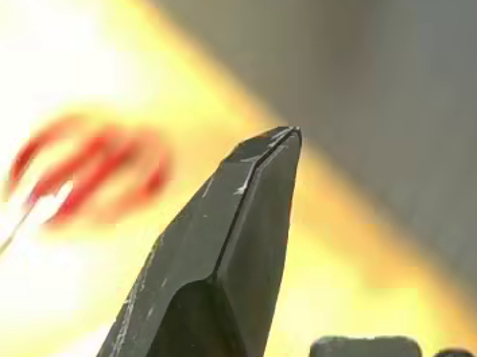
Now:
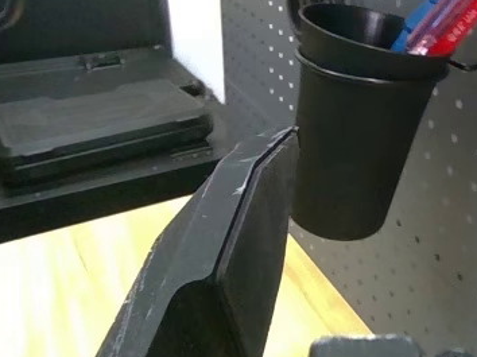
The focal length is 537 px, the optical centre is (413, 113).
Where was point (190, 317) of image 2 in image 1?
on the gripper
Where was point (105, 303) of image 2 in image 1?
out of view
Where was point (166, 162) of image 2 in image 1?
out of view
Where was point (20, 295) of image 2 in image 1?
out of view
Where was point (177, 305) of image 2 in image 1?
on the gripper
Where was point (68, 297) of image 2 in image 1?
out of view
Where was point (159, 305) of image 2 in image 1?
on the gripper
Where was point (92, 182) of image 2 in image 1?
out of view
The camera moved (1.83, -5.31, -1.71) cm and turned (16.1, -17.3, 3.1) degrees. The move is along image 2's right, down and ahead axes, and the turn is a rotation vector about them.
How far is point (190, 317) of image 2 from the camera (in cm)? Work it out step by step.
Same point in image 1: it moves with the camera, so can't triangulate
Depth ≈ 7.8 cm
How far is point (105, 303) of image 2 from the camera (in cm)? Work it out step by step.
Same point in image 1: out of view, so can't triangulate
Depth ≈ 49.0 cm
